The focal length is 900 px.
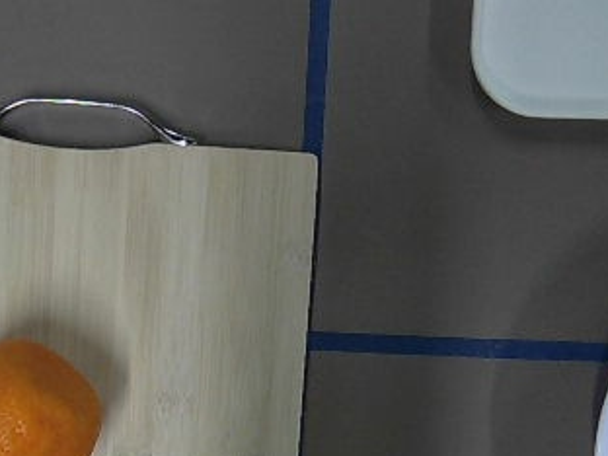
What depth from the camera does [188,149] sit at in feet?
1.471

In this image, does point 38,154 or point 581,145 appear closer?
point 38,154

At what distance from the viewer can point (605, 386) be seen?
1.578 feet

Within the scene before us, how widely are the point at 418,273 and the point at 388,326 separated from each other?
3.1 centimetres

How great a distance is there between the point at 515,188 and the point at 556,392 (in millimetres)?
109

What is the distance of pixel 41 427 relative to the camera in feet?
1.242

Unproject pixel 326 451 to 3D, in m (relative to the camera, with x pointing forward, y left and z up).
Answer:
(0.467, -0.012, -0.117)

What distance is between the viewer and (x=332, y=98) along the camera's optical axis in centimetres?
46.0

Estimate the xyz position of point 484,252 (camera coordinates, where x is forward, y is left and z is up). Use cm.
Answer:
(47.1, -9.2, -1.3)

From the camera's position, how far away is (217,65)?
1.487ft

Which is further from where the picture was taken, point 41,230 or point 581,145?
point 581,145

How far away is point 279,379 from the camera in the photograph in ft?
1.500

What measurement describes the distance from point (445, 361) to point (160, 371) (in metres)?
0.147

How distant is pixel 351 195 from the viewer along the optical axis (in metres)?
0.463

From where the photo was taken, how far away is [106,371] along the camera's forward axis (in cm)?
44.8

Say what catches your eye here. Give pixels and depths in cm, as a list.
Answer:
- orange [12, 423]: 37.4 cm

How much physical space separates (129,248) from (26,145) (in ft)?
0.234
